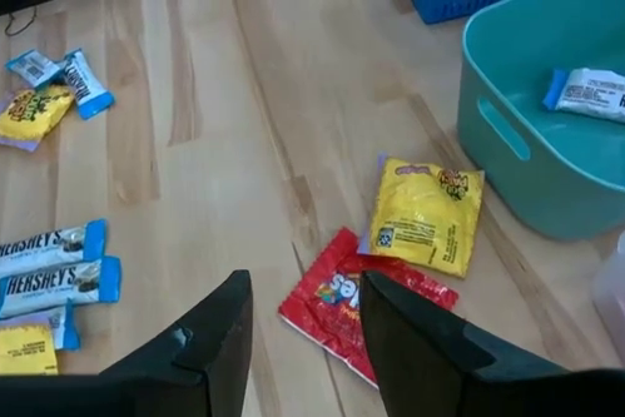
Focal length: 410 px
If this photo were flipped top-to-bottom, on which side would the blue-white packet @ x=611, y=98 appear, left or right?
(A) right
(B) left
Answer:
A
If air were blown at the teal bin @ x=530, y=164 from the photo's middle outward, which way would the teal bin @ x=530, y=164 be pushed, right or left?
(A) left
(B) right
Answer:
B
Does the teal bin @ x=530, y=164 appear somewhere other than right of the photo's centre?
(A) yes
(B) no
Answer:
B
